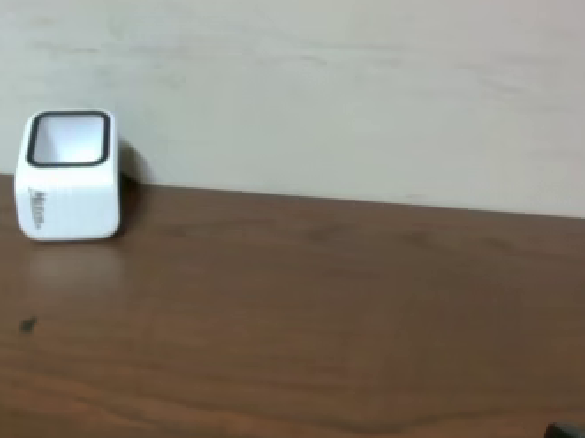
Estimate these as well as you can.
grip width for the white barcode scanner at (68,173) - 9cm
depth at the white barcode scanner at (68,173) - 49cm
